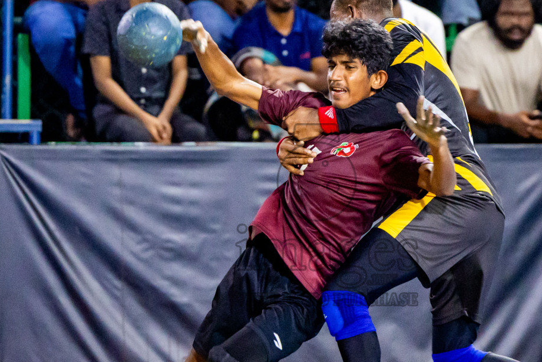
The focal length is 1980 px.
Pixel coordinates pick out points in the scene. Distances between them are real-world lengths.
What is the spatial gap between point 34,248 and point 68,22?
3.14m

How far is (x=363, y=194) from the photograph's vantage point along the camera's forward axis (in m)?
7.89

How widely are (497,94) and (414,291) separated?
3301mm

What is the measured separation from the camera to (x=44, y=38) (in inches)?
590

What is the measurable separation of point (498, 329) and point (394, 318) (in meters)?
0.71

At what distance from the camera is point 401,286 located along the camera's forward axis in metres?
12.6

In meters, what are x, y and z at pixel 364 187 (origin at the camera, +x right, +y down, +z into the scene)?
(0.37, 0.02, 7.87)

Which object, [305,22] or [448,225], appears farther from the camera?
[305,22]

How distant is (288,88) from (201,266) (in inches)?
100

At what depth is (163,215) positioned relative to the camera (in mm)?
12561

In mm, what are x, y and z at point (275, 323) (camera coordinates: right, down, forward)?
(18, 553, 7682)

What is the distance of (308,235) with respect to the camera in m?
7.89

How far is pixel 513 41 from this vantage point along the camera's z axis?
609 inches

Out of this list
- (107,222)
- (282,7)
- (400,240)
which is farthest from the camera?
(282,7)

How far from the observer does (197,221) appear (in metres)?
12.6

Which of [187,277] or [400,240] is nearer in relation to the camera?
[400,240]

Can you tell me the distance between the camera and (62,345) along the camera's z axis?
40.5ft

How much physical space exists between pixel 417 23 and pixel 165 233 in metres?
3.57

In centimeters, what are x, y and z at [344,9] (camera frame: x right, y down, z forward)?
(31, -73, 845)

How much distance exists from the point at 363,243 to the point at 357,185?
278 millimetres

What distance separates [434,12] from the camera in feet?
57.4

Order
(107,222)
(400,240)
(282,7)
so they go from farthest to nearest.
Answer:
1. (282,7)
2. (107,222)
3. (400,240)

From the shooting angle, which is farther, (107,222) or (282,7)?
(282,7)
